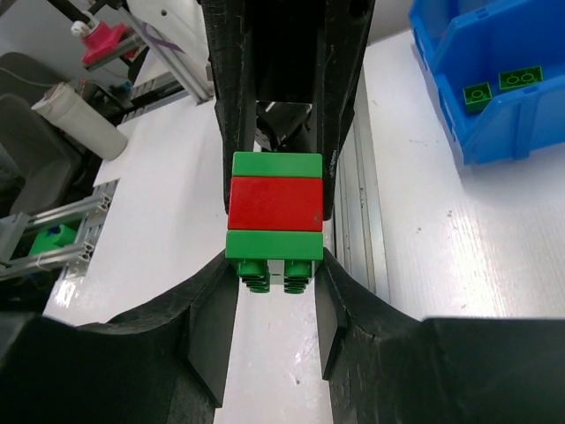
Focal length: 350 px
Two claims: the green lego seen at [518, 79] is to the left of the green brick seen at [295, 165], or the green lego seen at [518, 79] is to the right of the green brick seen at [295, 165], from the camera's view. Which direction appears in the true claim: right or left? right
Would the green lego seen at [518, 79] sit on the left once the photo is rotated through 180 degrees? yes
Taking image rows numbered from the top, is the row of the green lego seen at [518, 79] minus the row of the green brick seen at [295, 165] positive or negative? negative
